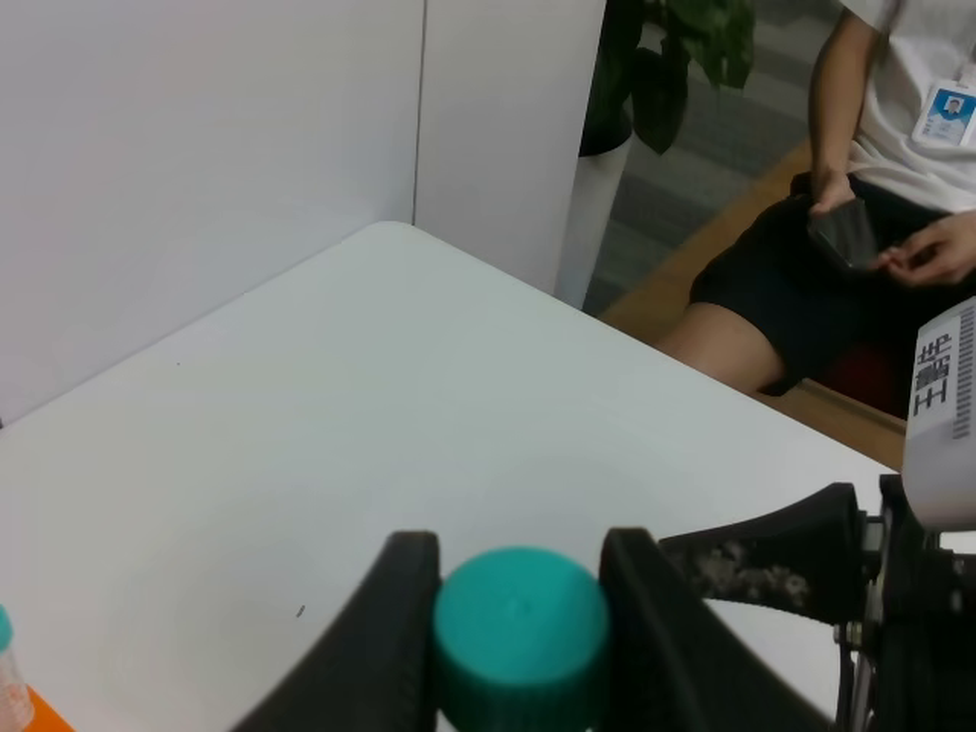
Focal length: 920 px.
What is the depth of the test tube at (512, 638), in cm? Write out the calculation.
Physical size ≈ 1.9 cm
Opposite edges: (435, 638), (609, 638)
Size in the image = 609 − 435 = 174 px
Distance = focal length × physical size / size in the image = 920 × 1.9 / 174 = 10.0 cm
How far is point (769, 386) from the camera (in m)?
1.065
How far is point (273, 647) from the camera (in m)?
0.462
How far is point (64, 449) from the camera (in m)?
0.544
